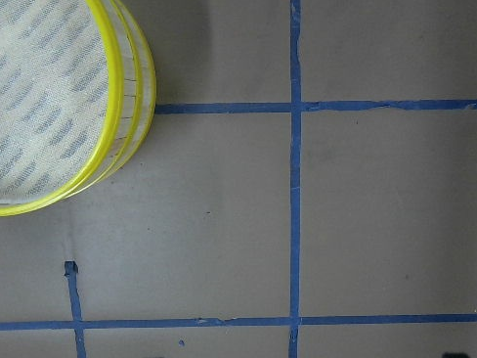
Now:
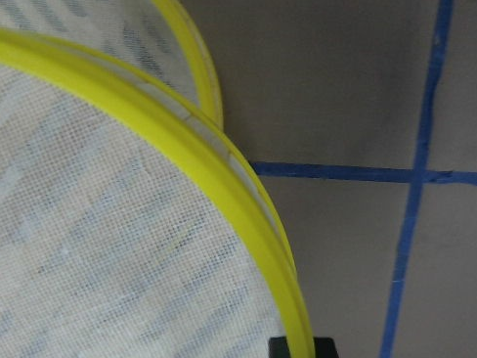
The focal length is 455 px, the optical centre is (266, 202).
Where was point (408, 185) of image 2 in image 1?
[290, 114]
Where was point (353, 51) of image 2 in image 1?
[236, 21]
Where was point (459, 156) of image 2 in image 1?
[323, 90]
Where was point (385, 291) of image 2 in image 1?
[286, 198]
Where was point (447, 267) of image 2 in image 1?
[329, 175]
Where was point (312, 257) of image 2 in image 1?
[228, 174]
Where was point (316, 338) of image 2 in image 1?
on the gripper
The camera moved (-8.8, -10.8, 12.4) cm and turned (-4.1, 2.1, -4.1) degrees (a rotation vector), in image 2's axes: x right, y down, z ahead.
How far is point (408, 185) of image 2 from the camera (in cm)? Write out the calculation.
Same point in image 1: (290, 114)
Lens distortion: small
Without the rotation = (290, 114) rotated by (4.1, -2.1, 4.1) degrees = (281, 81)
Disparity in x = 281 − 408 = -127 px
Pixels from centre = 281 − 266 = 15 px
Depth = (focal length × move right − pixels from centre × move ahead) / disparity = (455 × (-8.8) − 15 × 12.4) / (-127) = (-4004 − 186) / (-127) = -4190 / (-127) = 33.0 cm
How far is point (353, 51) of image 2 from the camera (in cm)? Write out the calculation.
Same point in image 1: (236, 21)
Lens distortion: small
Without the rotation = (236, 21) rotated by (4.1, -2.1, 4.1) degrees = (233, -21)
Disparity in x = 233 − 353 = -120 px
Pixels from centre = 233 − 266 = -33 px
Depth = (focal length × move right − pixels from centre × move ahead) / disparity = (455 × (-8.8) − (-33) × 12.4) / (-120) = (-4004 − (-409.2)) / (-120) = -3594.8 / (-120) = 30.0 cm
